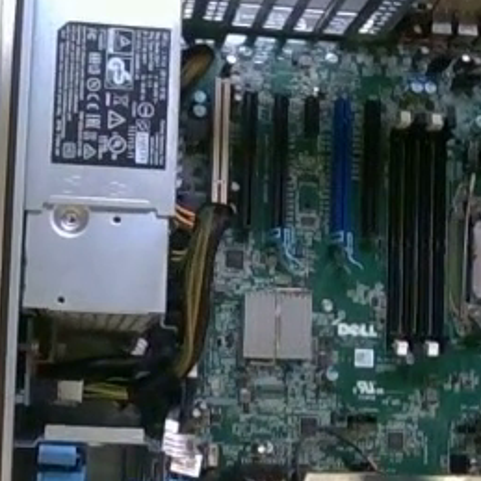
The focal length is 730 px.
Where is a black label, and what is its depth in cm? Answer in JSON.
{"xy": [112, 69], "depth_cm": 32.5}
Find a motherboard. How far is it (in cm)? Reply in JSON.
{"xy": [422, 305], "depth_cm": 48.1}
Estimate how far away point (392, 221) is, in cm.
48.1
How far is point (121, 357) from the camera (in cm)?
39.1
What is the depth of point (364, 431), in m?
0.48
